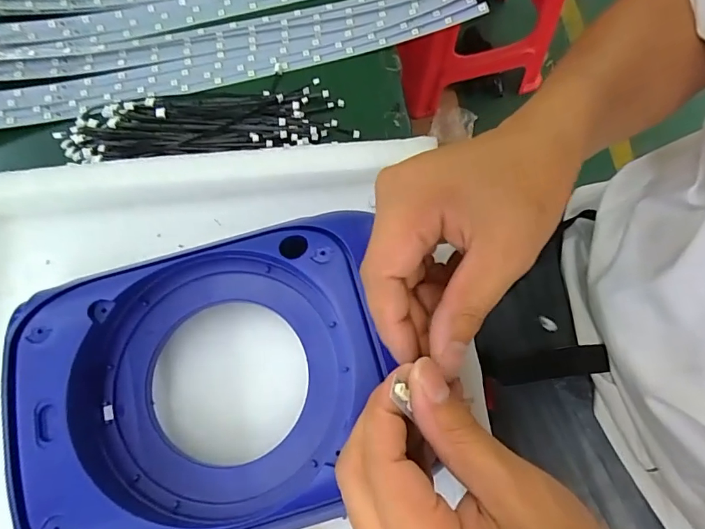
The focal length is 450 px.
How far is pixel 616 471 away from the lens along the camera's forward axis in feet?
1.279

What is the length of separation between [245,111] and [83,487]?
0.275 metres

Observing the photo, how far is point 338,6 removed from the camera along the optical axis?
395 mm

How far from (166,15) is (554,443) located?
1.690 feet

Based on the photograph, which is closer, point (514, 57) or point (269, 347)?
point (269, 347)

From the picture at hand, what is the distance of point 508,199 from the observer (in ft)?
0.633

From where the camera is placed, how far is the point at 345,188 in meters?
0.322

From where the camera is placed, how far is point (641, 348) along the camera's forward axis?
0.327 metres

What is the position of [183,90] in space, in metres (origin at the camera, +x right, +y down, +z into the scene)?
(-0.141, -0.146, 0.381)

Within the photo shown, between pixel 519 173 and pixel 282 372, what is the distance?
196 mm

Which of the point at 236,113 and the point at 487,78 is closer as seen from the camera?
the point at 236,113

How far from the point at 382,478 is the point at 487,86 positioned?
124.0 cm

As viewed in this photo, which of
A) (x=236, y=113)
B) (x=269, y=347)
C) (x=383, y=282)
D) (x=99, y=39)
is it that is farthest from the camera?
(x=99, y=39)

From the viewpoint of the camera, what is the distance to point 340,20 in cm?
38.9

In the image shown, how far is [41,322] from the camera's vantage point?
0.254 m

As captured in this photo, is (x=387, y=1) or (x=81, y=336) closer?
(x=81, y=336)

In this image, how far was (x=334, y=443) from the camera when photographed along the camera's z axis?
0.251 metres

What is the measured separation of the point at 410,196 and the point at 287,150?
0.148m

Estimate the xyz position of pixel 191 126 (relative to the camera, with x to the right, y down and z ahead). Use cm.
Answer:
(-12.6, -10.8, 35.6)

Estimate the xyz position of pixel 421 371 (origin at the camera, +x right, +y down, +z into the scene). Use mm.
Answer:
(28, 44, 185)

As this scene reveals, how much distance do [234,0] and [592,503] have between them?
52.7 cm

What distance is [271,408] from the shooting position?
300 millimetres

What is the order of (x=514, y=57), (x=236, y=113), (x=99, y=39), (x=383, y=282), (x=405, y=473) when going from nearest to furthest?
(x=405, y=473) < (x=383, y=282) < (x=236, y=113) < (x=99, y=39) < (x=514, y=57)
